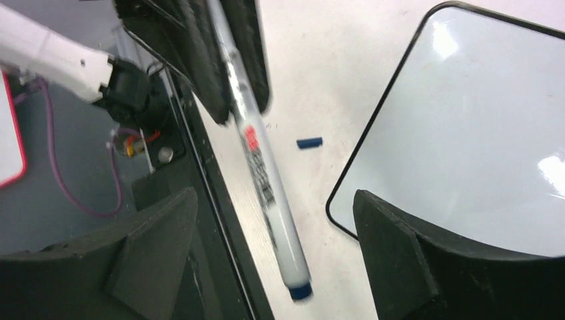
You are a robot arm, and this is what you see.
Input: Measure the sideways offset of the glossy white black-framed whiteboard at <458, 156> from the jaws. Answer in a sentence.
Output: Centering the tool tip on the glossy white black-framed whiteboard at <458, 156> calls for a sideways translation of 20.1 cm right.
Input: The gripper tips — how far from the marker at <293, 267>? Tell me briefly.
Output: Distance from the fingertips to the marker at <293, 267>: 4.9 cm.
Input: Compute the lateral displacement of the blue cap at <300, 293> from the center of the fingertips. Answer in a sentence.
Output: Compared with the fingertips, the blue cap at <300, 293> sits off to the side by 1.0 cm right.
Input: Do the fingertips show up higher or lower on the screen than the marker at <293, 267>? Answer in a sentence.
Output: In the image, the fingertips appear higher than the marker at <293, 267>.
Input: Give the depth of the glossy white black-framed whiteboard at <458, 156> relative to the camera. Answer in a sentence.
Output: The image puts the glossy white black-framed whiteboard at <458, 156> at a depth of 31.9 cm.
